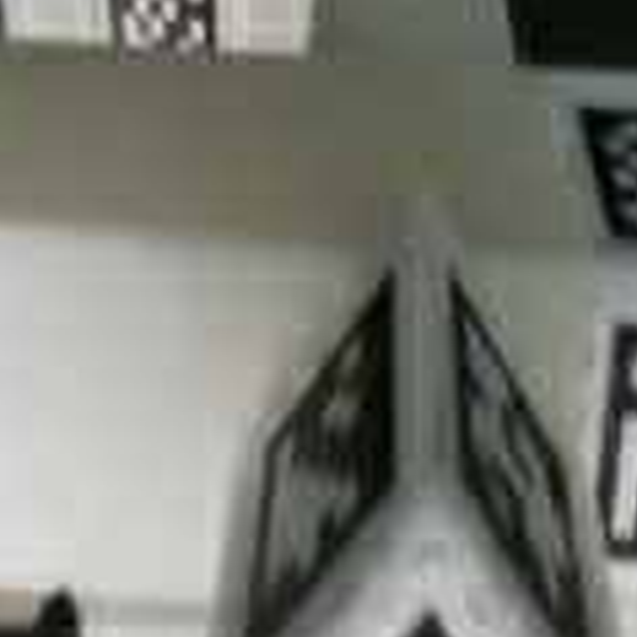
The panel @ (99, 229) lies at a distance from the point at (51, 396) of about 15 mm.
distance from the point at (564, 547) to the point at (251, 375) is roughly 40 mm
The estimated depth of the point at (510, 342) from the camera is 102 mm.
Between the point at (510, 342) and the point at (213, 369), the distance is 37 mm.
As the crow flies, the point at (520, 245) to the point at (72, 456) is 59 mm.
The distance from the camera to the point at (213, 369) is 108 mm.
The camera sees the panel @ (99, 229) at a depth of 105 mm.
The camera depth at the point at (520, 245) is 103 mm.
